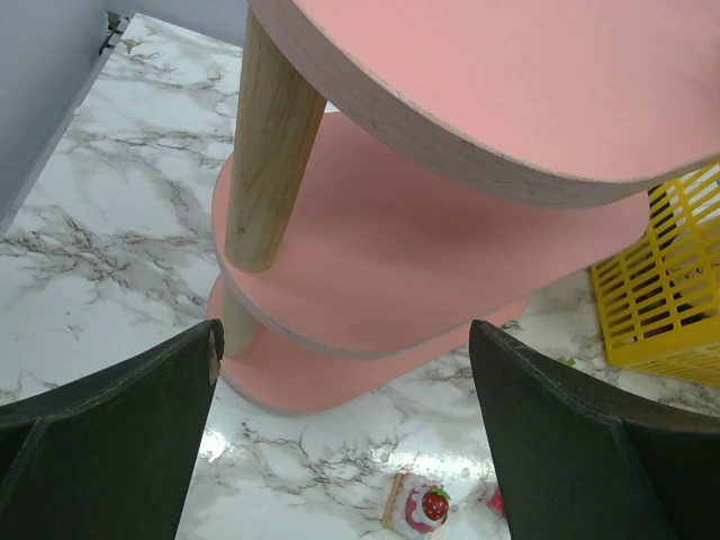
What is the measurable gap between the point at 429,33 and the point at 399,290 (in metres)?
0.177

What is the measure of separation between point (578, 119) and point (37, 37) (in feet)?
1.808

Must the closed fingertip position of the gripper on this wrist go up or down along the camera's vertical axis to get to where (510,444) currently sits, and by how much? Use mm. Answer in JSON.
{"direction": "down", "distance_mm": 23}

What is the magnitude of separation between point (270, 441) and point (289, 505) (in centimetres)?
5.5

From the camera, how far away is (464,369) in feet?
1.599

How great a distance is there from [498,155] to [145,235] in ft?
1.377

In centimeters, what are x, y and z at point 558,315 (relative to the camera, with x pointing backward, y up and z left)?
(-56.5, -5.2, -25.2)

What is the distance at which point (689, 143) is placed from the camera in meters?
0.132

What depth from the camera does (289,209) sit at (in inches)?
8.30

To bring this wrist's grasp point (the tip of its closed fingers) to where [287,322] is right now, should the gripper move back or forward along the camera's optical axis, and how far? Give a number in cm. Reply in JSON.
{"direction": "forward", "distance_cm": 9.2}

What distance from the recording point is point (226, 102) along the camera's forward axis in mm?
550

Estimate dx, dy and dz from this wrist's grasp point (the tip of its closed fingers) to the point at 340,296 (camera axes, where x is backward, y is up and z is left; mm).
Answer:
(-108, 6, 7)

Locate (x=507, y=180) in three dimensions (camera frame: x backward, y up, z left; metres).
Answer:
(-0.112, 0.024, -0.037)

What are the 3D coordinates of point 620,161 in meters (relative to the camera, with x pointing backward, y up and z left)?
(-0.118, 0.031, -0.069)

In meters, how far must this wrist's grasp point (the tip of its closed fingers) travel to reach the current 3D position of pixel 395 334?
0.112

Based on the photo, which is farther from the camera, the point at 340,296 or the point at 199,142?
the point at 199,142

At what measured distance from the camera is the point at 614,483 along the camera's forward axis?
0.208 feet

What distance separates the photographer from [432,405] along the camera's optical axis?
456mm

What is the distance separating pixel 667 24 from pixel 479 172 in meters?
0.119

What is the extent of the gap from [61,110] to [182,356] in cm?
52.3

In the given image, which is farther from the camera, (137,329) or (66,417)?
(137,329)

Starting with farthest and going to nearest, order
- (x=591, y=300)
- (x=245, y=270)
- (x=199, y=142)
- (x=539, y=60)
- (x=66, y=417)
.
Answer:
(x=591, y=300) > (x=199, y=142) > (x=245, y=270) > (x=539, y=60) > (x=66, y=417)

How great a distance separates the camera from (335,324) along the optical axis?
0.817 ft

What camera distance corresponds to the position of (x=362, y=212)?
0.291 metres

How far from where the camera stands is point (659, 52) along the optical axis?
0.151 metres

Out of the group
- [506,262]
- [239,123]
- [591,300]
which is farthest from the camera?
[591,300]
